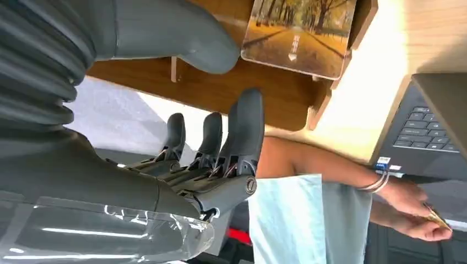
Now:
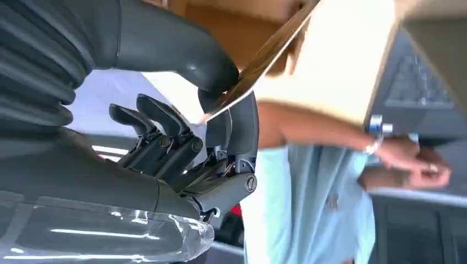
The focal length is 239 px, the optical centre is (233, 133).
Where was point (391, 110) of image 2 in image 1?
[400, 151]
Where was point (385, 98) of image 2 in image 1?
[394, 142]
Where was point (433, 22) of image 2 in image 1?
[447, 81]
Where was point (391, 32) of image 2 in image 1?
[404, 84]
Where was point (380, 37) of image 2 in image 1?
[392, 87]
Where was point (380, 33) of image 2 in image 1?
[392, 84]
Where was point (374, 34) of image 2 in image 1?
[386, 85]
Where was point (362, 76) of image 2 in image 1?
[371, 120]
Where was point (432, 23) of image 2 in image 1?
[447, 82]
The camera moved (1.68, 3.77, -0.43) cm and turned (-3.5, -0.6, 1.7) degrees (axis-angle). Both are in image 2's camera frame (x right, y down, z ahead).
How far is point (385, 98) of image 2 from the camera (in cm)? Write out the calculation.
Same point in image 1: (394, 142)
Lens distortion: small
With the camera's turn undone = (394, 142) rotated by (3.5, 0.6, -1.7) degrees = (398, 123)
Disparity in y = 123 - 98 = 25 px
Pixels from centre = 123 - 133 = -10 px
Depth = (focal length · move down - pixels from centre · move ahead) / disparity = (239 · 3.77 - (-10) · (-0.43)) / 25 = (901.03 - 4.3) / 25 = 896.73 / 25 = 35.9 cm
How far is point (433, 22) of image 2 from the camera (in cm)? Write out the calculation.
Same point in image 1: (447, 81)
Lens distortion: small
With the camera's turn undone = (447, 81) rotated by (3.5, 0.6, -1.7) degrees = (453, 58)
Disparity in y = 58 - 22 = 36 px
Pixels from centre = 58 - 133 = -75 px
Depth = (focal length · move down - pixels from centre · move ahead) / disparity = (239 · 3.77 - (-75) · (-0.43)) / 36 = (901.03 - 32.25) / 36 = 868.78 / 36 = 24.1 cm
